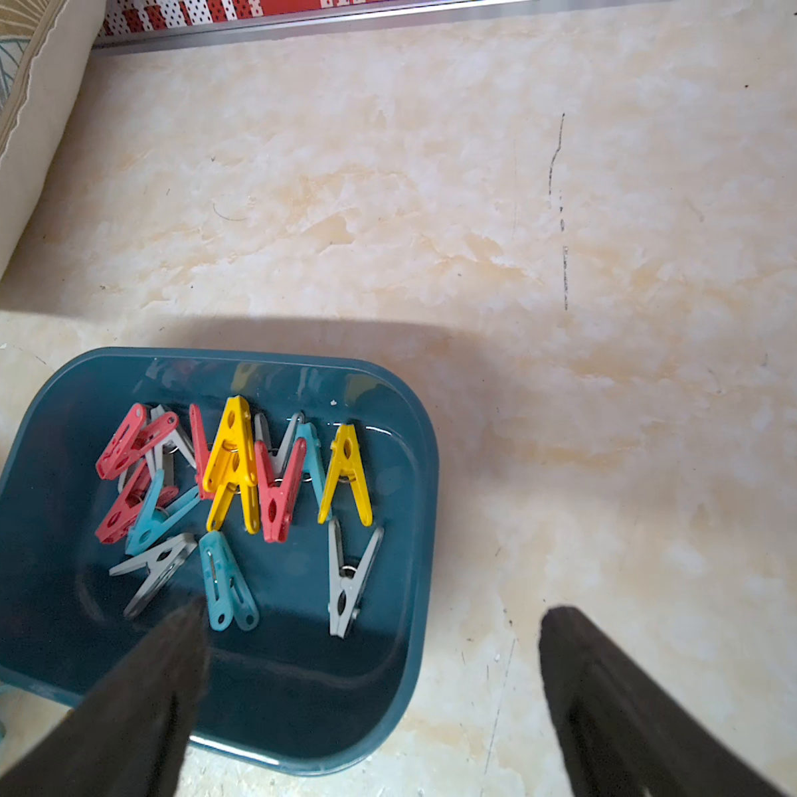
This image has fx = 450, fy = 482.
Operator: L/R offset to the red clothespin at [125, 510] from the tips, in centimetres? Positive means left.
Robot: 15.6
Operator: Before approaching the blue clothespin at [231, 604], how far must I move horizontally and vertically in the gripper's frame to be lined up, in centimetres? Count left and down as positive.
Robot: [7.5, 12.1]
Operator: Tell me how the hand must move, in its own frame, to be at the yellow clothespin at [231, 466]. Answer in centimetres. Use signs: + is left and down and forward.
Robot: [8.2, 6.9, 15.9]
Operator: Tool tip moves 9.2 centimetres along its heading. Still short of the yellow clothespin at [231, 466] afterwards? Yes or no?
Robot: Yes
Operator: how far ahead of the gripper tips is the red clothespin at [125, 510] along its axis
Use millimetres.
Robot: 162
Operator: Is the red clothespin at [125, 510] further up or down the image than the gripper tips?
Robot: Up
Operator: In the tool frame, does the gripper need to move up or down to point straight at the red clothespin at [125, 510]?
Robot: down
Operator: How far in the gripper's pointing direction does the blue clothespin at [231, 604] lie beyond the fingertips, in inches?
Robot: 4.3
